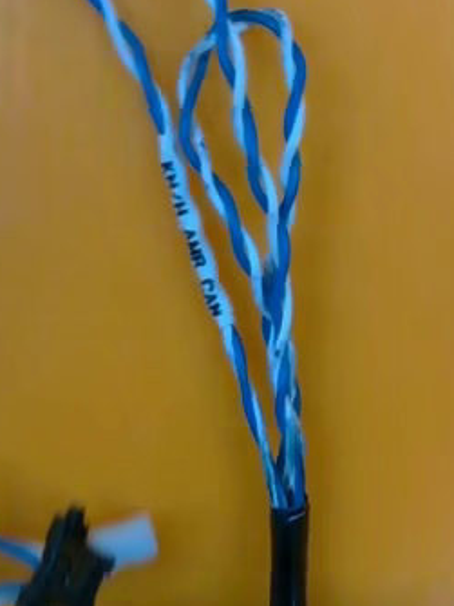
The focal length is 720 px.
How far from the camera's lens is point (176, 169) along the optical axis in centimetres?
9.0

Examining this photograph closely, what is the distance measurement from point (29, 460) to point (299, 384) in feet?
0.125

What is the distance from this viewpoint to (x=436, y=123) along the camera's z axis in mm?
88

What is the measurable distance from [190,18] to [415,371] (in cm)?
5.3

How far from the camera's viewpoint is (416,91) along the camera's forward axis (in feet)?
0.289

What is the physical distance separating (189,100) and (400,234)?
0.103 ft

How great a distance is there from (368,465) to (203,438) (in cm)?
2.3

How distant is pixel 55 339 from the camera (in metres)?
0.094

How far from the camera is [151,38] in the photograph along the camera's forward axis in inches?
3.51

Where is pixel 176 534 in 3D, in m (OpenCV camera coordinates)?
(-0.007, 0.033, 0.100)

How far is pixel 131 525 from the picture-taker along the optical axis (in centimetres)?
10.0

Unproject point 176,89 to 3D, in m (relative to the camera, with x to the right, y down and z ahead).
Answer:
(-0.006, -0.026, 0.090)

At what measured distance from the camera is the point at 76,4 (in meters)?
0.088

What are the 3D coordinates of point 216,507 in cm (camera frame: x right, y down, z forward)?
(-0.1, 2.9, 9.9)

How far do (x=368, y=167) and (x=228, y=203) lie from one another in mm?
18

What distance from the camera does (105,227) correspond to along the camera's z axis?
0.092 m

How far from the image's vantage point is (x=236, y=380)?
0.314ft

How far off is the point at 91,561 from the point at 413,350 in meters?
0.052
